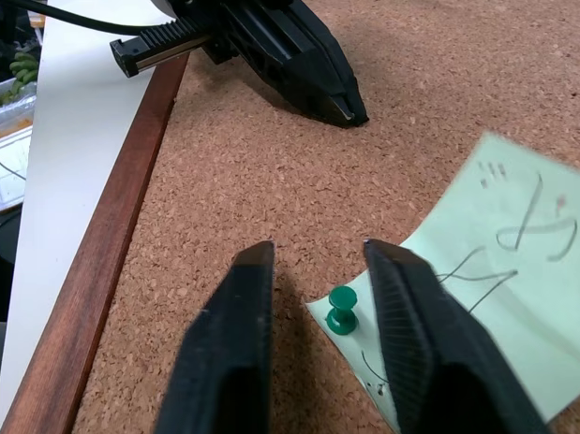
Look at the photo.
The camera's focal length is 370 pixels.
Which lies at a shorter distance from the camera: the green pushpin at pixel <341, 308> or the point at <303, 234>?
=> the green pushpin at pixel <341, 308>
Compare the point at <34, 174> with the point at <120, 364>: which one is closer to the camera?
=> the point at <120, 364>
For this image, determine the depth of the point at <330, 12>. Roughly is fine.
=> 226 mm
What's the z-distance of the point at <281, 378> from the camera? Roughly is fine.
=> 91 mm
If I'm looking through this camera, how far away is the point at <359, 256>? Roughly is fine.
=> 111 mm
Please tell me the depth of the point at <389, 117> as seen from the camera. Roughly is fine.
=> 152 mm
